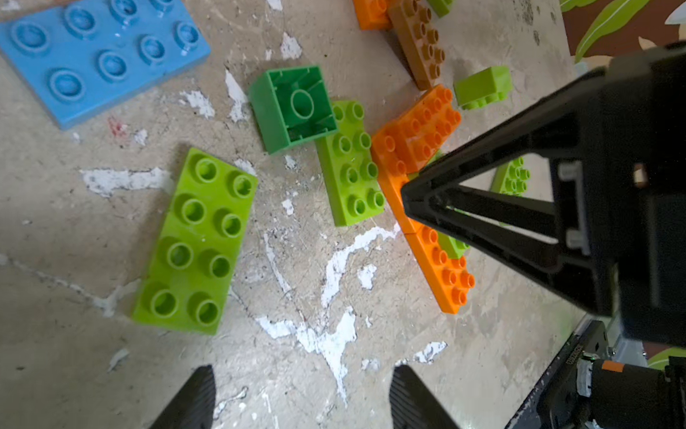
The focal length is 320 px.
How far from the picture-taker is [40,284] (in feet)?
0.309

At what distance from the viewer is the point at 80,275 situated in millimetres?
102

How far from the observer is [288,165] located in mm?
163

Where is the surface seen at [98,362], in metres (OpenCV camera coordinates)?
(-0.084, 0.047, 0.104)

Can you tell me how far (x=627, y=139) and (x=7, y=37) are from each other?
0.178 metres

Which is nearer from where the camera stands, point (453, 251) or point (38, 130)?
point (38, 130)

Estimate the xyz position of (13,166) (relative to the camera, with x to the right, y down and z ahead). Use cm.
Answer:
(-10.6, -1.4, 9.1)

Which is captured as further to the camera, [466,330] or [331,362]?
[466,330]

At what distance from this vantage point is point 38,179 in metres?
0.095

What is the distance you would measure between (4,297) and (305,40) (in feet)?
0.551

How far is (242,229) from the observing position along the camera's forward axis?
0.128 m

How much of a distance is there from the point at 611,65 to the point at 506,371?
254mm

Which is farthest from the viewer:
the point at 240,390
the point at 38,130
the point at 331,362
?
the point at 331,362

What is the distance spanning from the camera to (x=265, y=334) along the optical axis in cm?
14.7

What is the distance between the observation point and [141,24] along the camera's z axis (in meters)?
0.112

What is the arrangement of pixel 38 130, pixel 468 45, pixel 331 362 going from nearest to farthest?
pixel 38 130, pixel 331 362, pixel 468 45

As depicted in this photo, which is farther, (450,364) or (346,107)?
(450,364)

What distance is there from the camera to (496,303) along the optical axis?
29.6cm

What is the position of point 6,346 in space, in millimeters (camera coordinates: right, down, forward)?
(-102, 38, 88)

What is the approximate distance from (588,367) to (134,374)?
429mm

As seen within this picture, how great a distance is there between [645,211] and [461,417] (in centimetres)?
21.4

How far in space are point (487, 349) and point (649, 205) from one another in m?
0.230

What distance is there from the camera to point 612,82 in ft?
0.304
